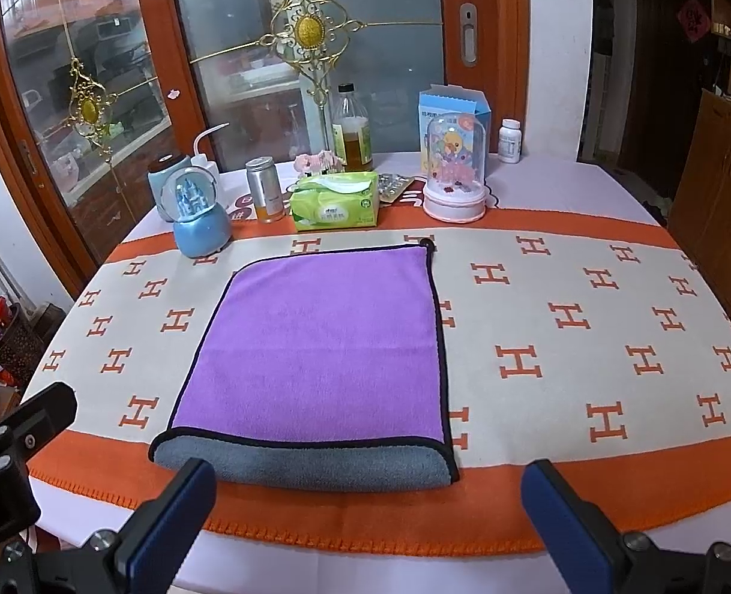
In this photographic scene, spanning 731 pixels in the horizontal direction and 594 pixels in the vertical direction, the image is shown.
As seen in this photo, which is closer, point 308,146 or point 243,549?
point 243,549

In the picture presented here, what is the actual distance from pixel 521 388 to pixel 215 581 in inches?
13.77

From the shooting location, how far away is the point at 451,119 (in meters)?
0.507

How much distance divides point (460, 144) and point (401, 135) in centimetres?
42.2

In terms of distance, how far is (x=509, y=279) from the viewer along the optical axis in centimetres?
47.0

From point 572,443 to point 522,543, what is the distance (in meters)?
0.112

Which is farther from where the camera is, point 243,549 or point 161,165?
point 161,165

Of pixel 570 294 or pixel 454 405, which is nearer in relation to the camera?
pixel 454 405

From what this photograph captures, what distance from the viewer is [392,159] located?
82.0 centimetres

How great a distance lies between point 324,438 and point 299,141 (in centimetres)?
81.0

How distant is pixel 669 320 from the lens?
39.0 centimetres

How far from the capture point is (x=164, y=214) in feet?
2.353

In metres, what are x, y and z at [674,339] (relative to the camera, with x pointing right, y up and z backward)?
(0.418, -0.038, -0.365)

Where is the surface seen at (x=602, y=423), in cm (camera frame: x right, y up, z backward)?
(24.3, -12.0, -30.0)

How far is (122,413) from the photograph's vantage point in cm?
36.5

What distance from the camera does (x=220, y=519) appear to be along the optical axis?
0.269 meters

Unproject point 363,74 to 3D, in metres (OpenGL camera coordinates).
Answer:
(-0.005, 0.542, -0.772)

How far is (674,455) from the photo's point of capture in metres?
0.255

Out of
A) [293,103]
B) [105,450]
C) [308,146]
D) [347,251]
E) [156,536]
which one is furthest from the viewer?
[308,146]

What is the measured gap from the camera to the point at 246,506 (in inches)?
10.94

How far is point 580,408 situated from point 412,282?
10.08 inches

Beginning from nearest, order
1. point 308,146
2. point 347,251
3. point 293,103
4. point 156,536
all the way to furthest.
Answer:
1. point 156,536
2. point 347,251
3. point 293,103
4. point 308,146

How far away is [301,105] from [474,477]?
88.4 cm
